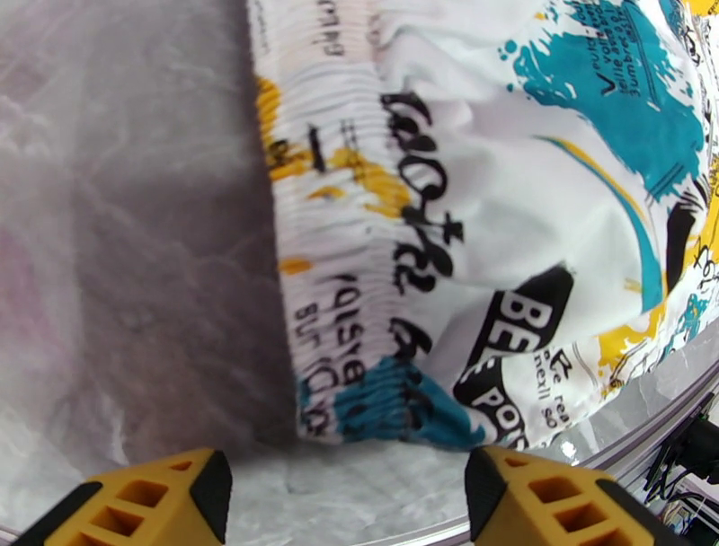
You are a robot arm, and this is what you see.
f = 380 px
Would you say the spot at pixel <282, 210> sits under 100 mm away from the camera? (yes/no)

Yes

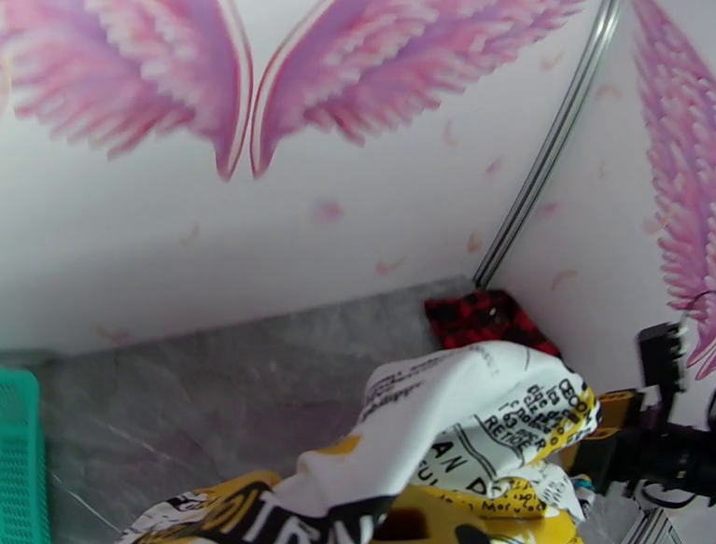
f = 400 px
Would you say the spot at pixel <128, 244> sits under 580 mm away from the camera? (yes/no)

Yes

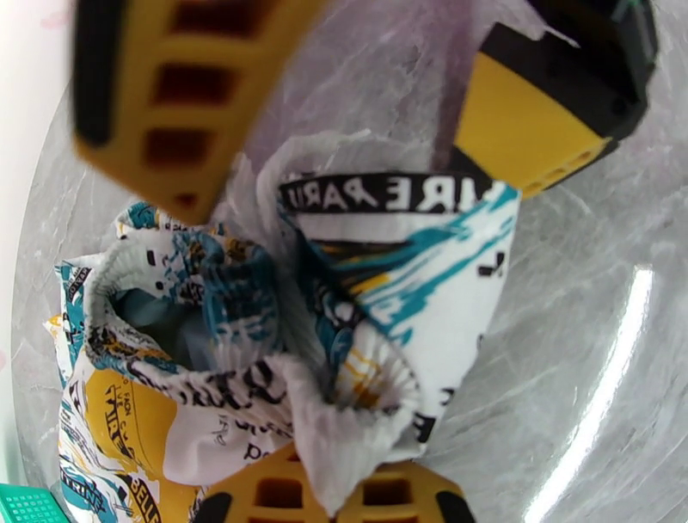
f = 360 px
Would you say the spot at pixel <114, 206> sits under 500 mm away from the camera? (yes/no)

Yes

